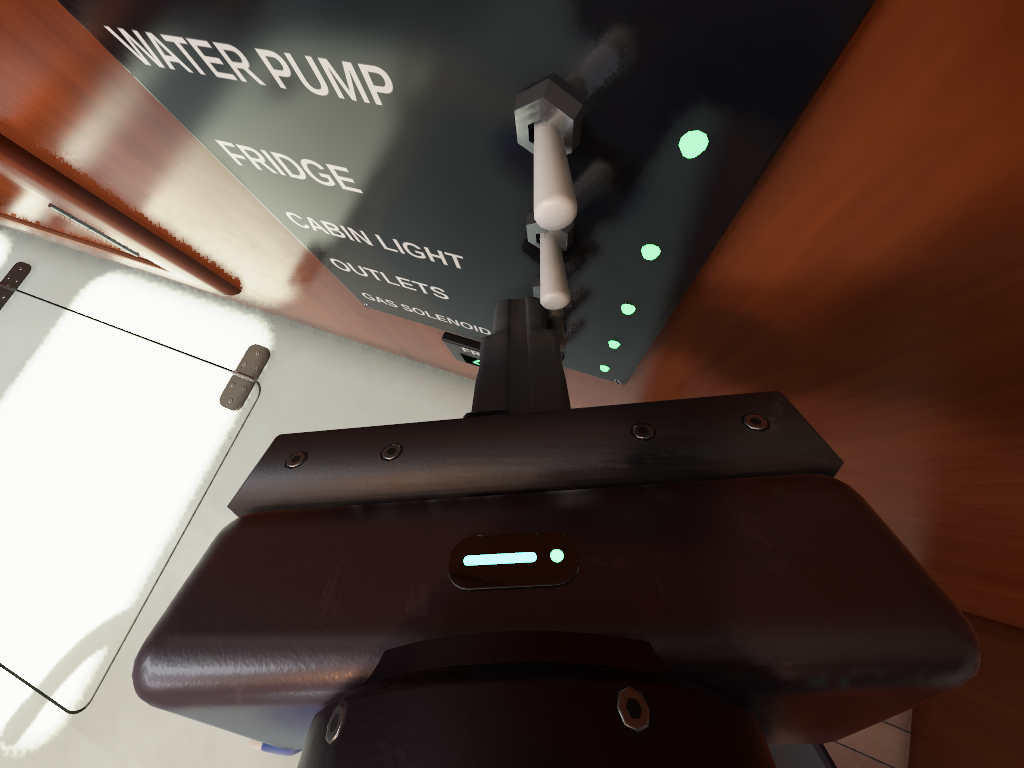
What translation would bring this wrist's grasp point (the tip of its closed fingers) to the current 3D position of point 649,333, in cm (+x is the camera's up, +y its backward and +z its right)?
(-0.6, -0.2, 5.8)

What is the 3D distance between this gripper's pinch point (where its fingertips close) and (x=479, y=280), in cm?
3.1

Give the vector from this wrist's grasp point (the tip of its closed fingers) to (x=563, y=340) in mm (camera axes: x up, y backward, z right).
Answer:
(-11, 15, 17)

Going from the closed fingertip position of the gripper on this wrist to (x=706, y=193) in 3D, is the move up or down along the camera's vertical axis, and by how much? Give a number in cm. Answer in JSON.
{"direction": "up", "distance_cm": 1.8}

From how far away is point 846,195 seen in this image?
8.5 cm

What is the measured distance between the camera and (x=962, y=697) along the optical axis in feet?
2.863

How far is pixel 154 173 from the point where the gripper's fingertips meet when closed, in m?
0.226

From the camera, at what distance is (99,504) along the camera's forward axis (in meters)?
0.419

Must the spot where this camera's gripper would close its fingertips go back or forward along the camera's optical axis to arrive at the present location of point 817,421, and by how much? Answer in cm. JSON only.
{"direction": "forward", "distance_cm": 4.0}

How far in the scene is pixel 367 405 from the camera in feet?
1.371

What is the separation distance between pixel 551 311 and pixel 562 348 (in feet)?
0.053

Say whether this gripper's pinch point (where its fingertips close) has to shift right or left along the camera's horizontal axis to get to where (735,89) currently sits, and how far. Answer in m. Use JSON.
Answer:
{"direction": "right", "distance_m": 0.038}

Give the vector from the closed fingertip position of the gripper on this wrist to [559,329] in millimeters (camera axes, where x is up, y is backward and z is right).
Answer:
(-7, 14, 15)

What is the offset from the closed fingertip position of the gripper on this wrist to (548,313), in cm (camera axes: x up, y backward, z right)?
(0.0, 1.2, 1.1)

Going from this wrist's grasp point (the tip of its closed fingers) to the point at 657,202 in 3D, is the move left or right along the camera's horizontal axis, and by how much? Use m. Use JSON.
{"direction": "right", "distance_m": 0.035}

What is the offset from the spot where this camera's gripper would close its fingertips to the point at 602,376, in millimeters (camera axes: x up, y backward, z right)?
(-24, -75, 55)

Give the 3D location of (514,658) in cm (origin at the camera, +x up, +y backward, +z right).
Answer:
(-3.0, -4.0, 0.0)

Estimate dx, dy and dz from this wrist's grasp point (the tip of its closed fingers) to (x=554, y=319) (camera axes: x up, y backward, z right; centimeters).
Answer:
(-0.3, 1.3, 1.3)
